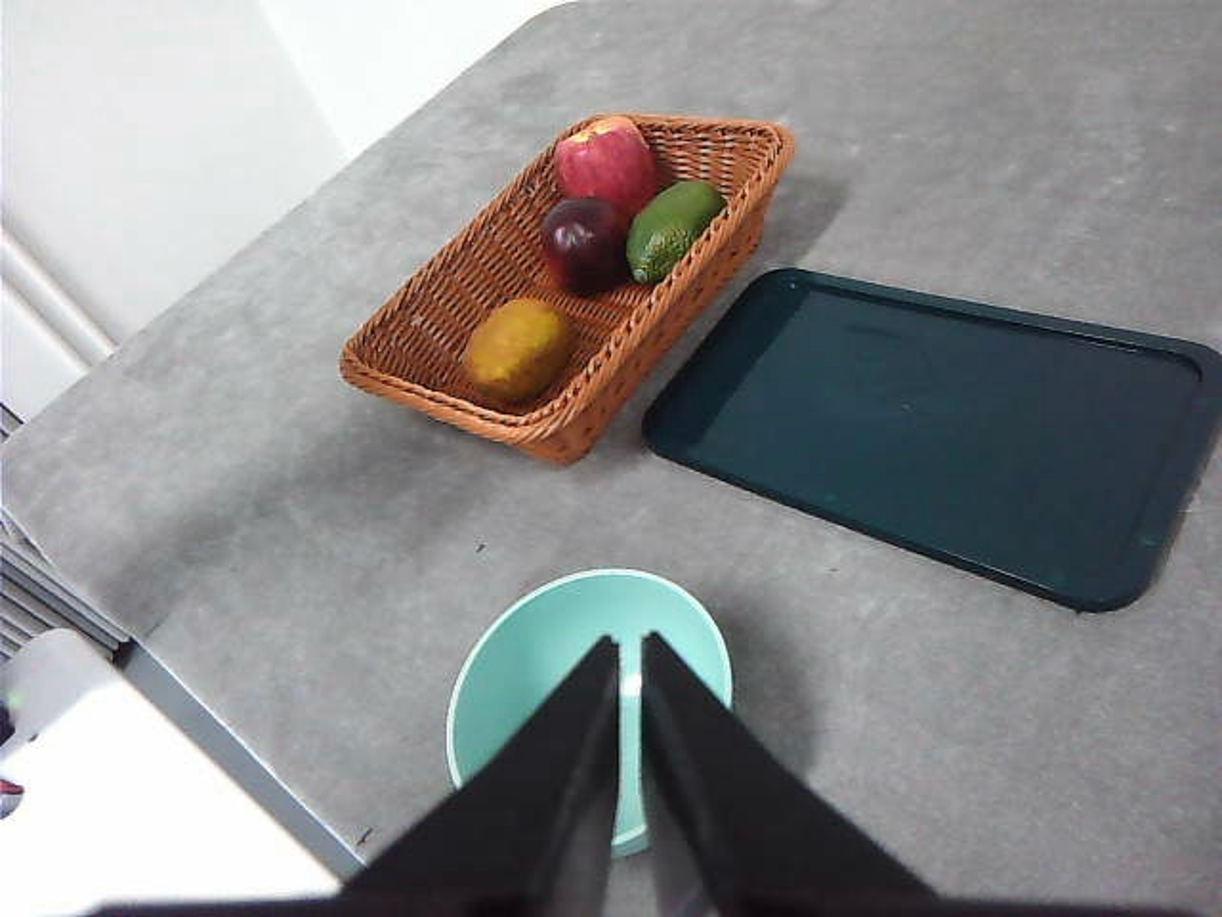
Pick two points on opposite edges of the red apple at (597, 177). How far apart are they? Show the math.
Real size ≈ 6.5 cm
Opposite edges: (565, 196), (648, 149)
Size in pixels = √((648 - 565)² + (196 - 149)²) = 95 px
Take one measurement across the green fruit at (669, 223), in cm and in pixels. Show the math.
Real size ≈ 7.2 cm
Opposite edges: (632, 268), (705, 182)
Size in pixels = √((705 - 632)² + (268 - 182)²) = 113 px
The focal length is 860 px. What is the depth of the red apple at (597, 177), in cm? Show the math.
Distance = focal length × real size / size in pixels = 860 × 6.5 / 95 = 58.8 cm
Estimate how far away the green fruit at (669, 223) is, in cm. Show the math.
Distance = focal length × real size / size in pixels = 860 × 7.2 / 113 = 54.8 cm
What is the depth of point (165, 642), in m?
0.51
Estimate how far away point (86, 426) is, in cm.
69.0
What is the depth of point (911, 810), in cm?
33.4
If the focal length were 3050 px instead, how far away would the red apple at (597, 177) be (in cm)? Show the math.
Distance = focal length × real size / size in pixels = 3050 × 6.5 / 95 = 208.7 cm
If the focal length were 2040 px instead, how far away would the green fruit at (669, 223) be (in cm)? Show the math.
Distance = focal length × real size / size in pixels = 2040 × 7.2 / 113 = 130.0 cm
